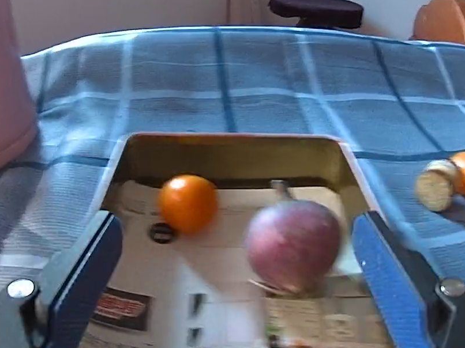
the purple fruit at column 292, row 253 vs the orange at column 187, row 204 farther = orange
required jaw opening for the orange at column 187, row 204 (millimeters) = 36
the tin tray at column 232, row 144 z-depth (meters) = 0.237
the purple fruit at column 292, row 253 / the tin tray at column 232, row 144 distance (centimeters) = 9.7
